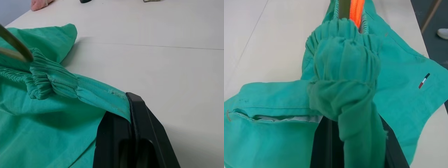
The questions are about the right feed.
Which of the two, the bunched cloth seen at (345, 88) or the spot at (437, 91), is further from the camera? The spot at (437, 91)
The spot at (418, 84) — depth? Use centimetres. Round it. Roughly 20cm
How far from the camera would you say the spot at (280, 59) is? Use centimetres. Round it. Roughly 29cm
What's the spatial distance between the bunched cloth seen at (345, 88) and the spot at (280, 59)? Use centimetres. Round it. Roughly 26cm
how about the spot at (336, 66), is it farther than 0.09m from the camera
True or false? False
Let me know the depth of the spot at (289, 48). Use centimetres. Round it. Roughly 30cm
